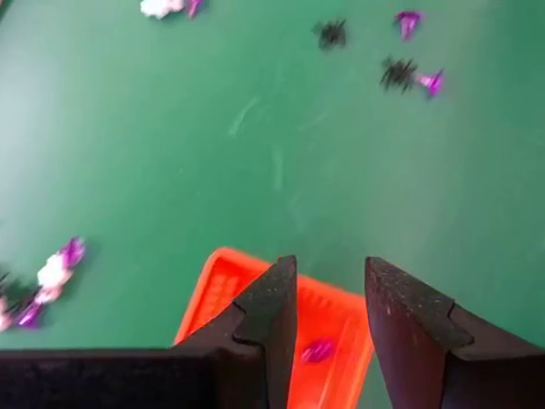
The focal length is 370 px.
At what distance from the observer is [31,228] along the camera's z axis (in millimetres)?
322

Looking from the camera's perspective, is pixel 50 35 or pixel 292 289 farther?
pixel 50 35

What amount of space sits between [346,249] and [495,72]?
0.633 feet

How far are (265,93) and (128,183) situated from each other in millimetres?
138

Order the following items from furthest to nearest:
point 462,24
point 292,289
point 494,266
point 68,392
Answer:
point 462,24 → point 494,266 → point 292,289 → point 68,392

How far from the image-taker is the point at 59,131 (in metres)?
0.337

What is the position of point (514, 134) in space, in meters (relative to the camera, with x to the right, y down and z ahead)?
(0.193, -0.056, 0.279)

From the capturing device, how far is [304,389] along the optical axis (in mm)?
262

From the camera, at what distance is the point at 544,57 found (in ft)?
0.943

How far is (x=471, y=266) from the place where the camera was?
0.264 meters

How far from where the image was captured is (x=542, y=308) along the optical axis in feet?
0.825

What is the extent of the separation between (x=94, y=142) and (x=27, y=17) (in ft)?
0.502

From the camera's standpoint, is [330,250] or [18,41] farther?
[18,41]

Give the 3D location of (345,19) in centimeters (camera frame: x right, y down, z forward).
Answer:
(6.5, -16.3, 32.0)

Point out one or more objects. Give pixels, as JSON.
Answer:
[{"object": "orange tray", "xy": [229, 298]}]

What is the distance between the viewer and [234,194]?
303mm

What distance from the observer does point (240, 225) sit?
29.7cm

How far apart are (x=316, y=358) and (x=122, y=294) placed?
0.526 ft
